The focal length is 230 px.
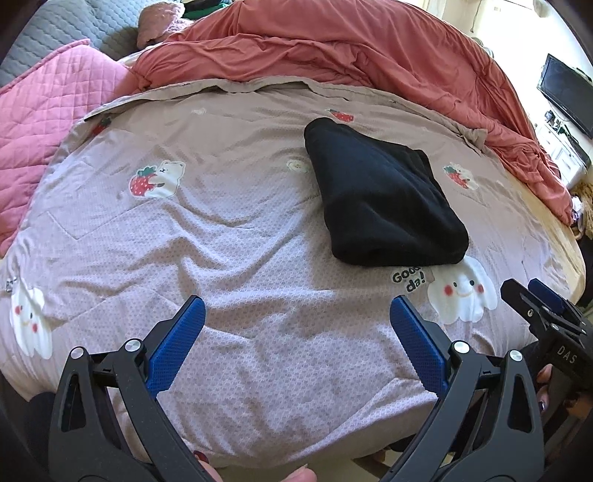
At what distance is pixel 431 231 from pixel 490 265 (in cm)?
16.3

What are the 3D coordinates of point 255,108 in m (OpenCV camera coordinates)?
(-0.085, -0.273, 0.425)

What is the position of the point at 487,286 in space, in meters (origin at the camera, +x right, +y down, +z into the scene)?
(0.268, 0.070, 0.230)

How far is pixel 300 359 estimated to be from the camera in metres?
0.171

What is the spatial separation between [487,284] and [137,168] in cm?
55.5

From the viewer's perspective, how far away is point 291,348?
0.174 m

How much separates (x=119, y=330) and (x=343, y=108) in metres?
0.592

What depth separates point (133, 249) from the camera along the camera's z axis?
0.682ft

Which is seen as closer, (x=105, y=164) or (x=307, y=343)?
(x=307, y=343)

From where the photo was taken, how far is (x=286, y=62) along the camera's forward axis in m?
0.502

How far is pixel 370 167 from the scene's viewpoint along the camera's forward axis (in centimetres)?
24.3

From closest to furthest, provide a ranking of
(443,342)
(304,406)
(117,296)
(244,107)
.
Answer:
(443,342) < (304,406) < (117,296) < (244,107)

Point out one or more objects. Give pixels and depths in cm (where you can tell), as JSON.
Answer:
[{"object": "lilac printed bedspread", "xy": [230, 230], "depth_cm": 24.6}, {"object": "rumpled terracotta duvet", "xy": [334, 48], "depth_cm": 48.8}, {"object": "dark screen", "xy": [567, 93]}, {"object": "black garment", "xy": [382, 200], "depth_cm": 22.1}, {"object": "pink quilted pillow", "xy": [45, 111]}]

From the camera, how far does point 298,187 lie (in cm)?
30.1

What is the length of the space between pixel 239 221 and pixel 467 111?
2.699ft

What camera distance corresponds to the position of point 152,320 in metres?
0.168

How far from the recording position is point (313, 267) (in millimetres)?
227

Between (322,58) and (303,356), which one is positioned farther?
(322,58)
